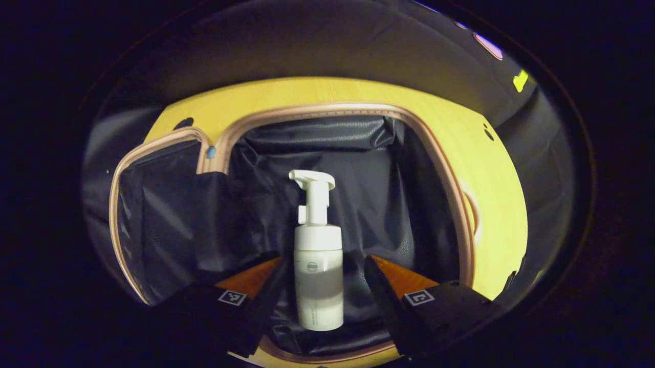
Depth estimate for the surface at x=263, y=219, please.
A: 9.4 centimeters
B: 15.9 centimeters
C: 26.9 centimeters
B: 15.9 centimeters
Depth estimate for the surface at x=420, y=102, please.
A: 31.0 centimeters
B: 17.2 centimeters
A: 31.0 centimeters
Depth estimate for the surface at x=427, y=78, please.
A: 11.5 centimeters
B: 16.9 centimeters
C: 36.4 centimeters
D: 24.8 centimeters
D: 24.8 centimeters
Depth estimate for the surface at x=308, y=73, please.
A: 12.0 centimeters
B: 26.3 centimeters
B: 26.3 centimeters
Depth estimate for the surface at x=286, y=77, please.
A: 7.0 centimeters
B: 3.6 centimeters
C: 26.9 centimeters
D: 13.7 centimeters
C: 26.9 centimeters
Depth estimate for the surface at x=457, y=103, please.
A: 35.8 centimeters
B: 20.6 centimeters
A: 35.8 centimeters
